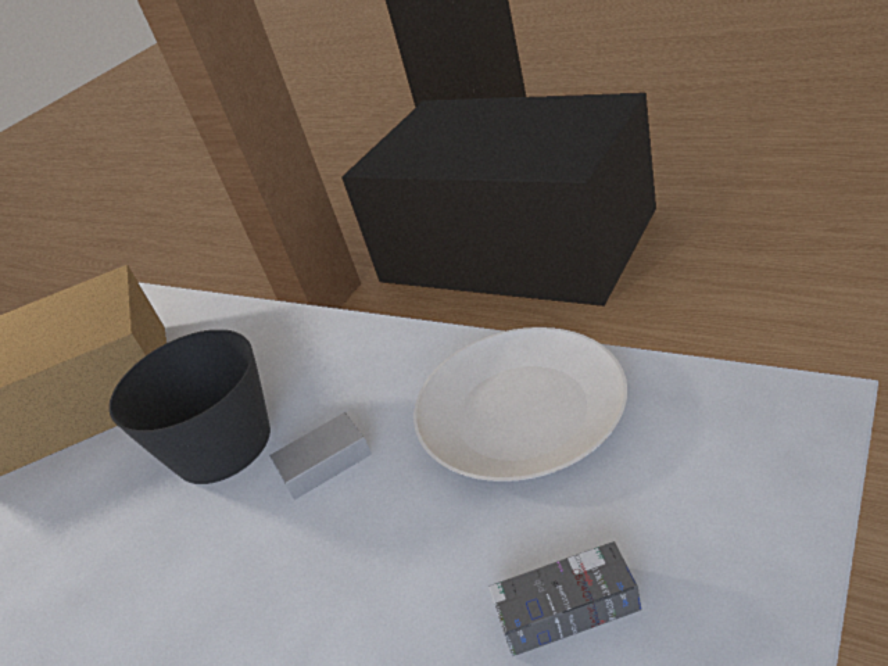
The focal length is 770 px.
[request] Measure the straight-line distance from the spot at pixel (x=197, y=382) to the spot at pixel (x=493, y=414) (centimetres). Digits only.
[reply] 26.2
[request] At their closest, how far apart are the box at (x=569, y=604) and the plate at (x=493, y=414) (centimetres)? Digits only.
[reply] 7.2
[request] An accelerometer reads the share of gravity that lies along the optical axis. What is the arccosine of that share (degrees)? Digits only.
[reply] 53
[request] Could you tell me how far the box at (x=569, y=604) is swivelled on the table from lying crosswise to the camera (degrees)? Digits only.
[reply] 13
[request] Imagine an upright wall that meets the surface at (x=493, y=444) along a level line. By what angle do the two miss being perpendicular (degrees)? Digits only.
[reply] 0
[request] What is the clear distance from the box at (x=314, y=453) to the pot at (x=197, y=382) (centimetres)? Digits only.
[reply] 2.4
